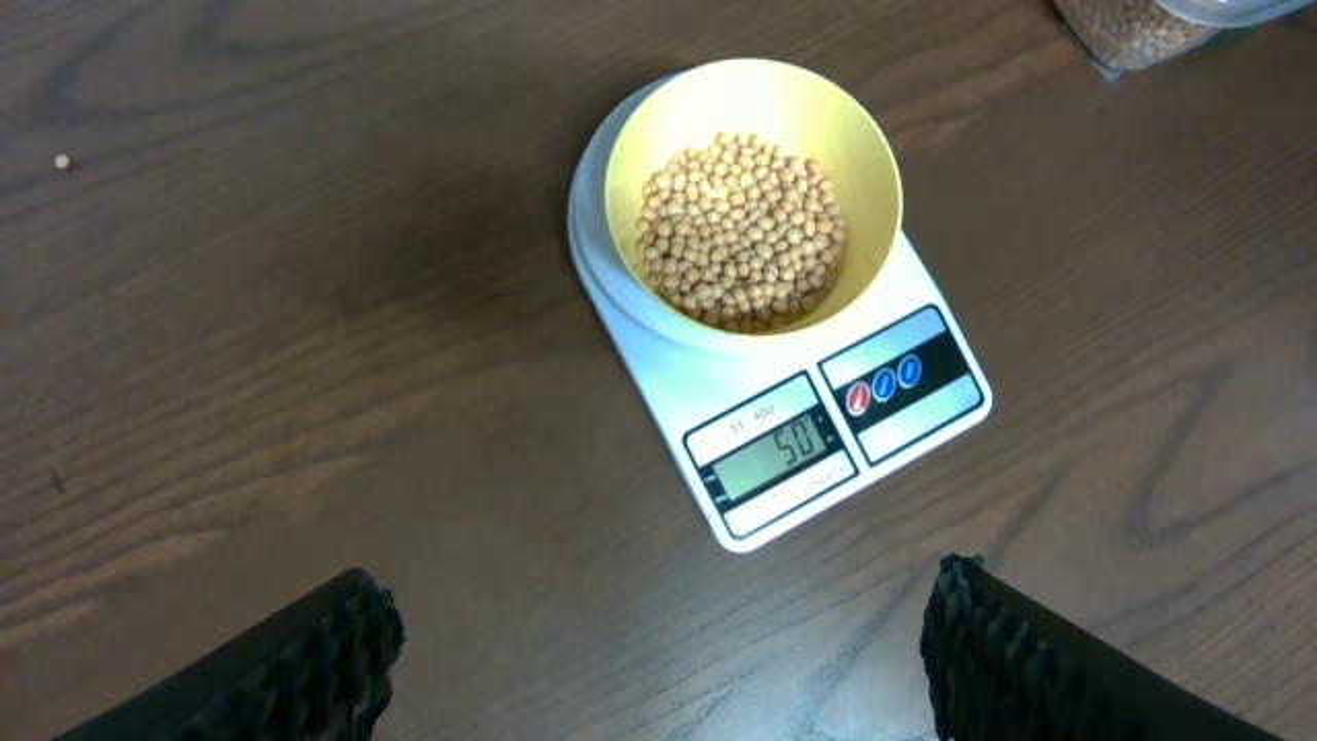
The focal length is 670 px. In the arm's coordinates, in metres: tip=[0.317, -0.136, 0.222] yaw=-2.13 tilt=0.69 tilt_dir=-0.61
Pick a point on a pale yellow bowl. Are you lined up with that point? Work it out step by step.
Pale yellow bowl: pixel (756, 95)
Spot straight below the gripper: (640, 553)
Gap right in the image ≈ 0.047 m
Gap up in the image ≈ 0.195 m
Image right, in the arm's axes = (cos(yaw), sin(yaw)) = (cos(-2.13), sin(-2.13)) = (-0.531, -0.848)
Image up, in the arm's axes = (-sin(yaw), cos(yaw)) = (0.848, -0.531)
Move = gap right * image right + gap up * image up = 0.047 * (-0.531, -0.848) + 0.195 * (0.848, -0.531) = (0.140, -0.143) m
Target = tip + move = (0.317, -0.136) + (0.140, -0.143) = (0.457, -0.279) m
Length of the move = sqrt(0.140^2 + (-0.143)^2) = 0.200 m
Lined up (within 0.02 m)? 0.200 >= 0.02, so no
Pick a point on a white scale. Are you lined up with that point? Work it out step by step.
White scale: pixel (789, 425)
Spot straight below the gripper: (640, 553)
Gap right in the image ≈ 0.068 m
Gap up in the image ≈ 0.059 m
Image right, in the arm's axes = (cos(yaw), sin(yaw)) = (cos(-2.13), sin(-2.13)) = (-0.531, -0.848)
Image up, in the arm's axes = (-sin(yaw), cos(yaw)) = (0.848, -0.531)
Move = gap right * image right + gap up * image up = 0.068 * (-0.531, -0.848) + 0.059 * (0.848, -0.531) = (0.014, -0.089) m
Target = tip + move = (0.317, -0.136) + (0.014, -0.089) = (0.331, -0.225) m
Length of the move = sqrt(0.014^2 + (-0.089)^2) = 0.090 m
Lined up (within 0.02 m)? 0.090 >= 0.02, so no
